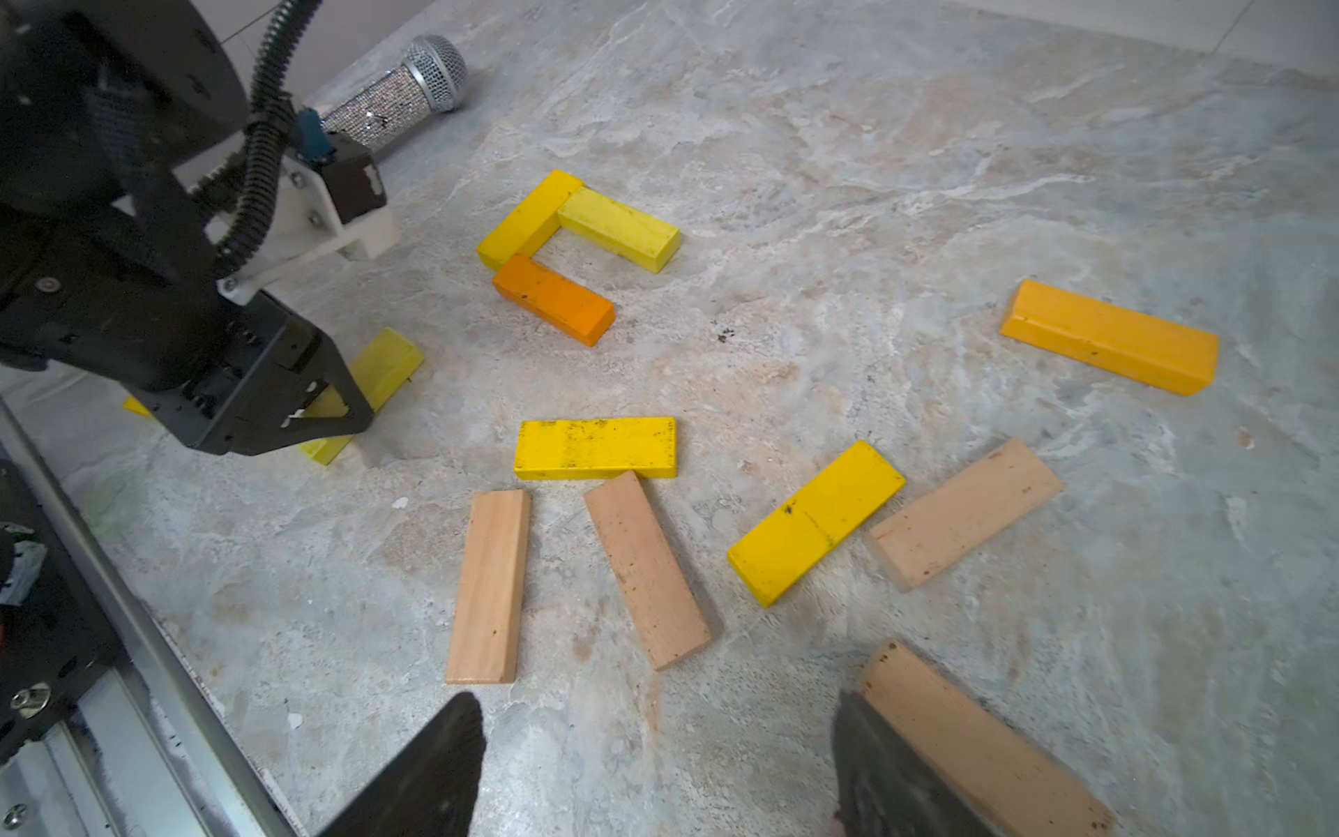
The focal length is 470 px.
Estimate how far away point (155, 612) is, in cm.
27.0
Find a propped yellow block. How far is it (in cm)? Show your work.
Location: (602, 448)
Endpoints: (517, 450), (676, 447)
Size in the image = √((676 − 517)² + (450 − 447)²) = 159 px
Actual size ≈ 9.1 cm
Distance from the camera = focal length × actual size / size in the image = 470 × 9.1 / 159 = 26.9 cm
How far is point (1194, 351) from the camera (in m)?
0.240
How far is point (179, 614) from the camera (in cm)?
26.8
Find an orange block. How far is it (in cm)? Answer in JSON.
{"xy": [569, 306], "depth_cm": 30.9}
